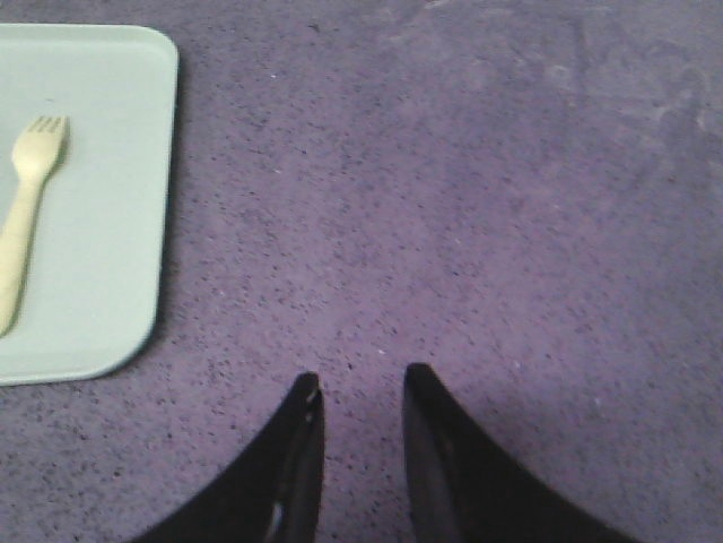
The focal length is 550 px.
> How much do the fingers need to go left or right to get in line with the plate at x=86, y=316? Reply in plain English.
Estimate: 14.9 cm to the left.
> Guess how far the plate is from the lens. Reply in plain English.
29.9 cm, roughly.
